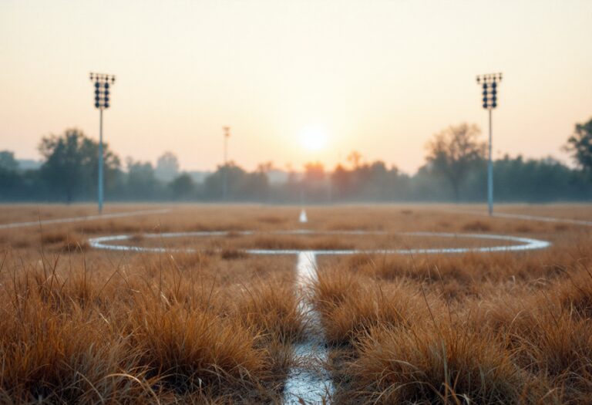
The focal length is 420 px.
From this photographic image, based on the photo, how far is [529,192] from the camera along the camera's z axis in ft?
224

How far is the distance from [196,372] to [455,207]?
50573 millimetres

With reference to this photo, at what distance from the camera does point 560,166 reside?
68.2m

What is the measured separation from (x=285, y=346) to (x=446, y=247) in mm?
8546

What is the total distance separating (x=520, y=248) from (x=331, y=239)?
456 centimetres

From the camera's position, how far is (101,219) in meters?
21.0

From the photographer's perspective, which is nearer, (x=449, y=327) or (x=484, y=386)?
(x=484, y=386)

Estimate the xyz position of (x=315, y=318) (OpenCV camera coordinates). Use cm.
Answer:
(19, 113, 410)

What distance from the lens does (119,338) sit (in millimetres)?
2525

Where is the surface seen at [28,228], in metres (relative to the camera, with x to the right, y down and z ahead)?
(-9.52, 0.93, 14.96)

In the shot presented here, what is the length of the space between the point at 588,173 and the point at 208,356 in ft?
194

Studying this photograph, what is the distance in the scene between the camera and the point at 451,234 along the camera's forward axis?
48.0 feet

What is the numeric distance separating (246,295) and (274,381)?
160 cm

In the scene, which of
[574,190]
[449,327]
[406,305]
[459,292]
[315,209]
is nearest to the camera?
[449,327]

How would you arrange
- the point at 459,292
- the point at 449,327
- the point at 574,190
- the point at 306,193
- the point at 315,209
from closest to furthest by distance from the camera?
the point at 449,327, the point at 459,292, the point at 315,209, the point at 574,190, the point at 306,193

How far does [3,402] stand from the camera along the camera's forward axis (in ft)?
6.67

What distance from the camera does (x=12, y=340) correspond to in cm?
248

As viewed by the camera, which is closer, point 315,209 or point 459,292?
point 459,292

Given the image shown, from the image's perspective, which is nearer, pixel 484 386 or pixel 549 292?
pixel 484 386

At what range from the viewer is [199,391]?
2.46 m

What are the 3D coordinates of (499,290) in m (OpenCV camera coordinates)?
(2.26, 0.97, 4.66)

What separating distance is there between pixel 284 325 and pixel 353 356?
0.70m

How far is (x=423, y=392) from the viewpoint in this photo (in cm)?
234
